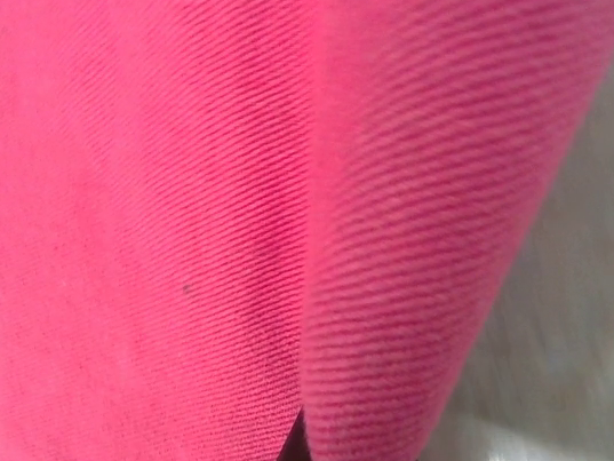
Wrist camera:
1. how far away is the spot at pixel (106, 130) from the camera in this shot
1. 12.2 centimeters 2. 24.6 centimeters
1. 12.2 centimeters
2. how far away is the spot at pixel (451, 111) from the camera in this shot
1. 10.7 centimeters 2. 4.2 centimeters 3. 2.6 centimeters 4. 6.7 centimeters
4. 6.7 centimeters
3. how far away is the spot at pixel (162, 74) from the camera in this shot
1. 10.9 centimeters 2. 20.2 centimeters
1. 10.9 centimeters
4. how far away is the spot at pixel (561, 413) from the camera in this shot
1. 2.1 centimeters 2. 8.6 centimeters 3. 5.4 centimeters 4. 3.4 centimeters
2. 8.6 centimeters
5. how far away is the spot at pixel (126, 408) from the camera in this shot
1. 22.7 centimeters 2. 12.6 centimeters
2. 12.6 centimeters
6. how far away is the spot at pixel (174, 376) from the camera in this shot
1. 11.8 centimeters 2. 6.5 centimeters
1. 11.8 centimeters
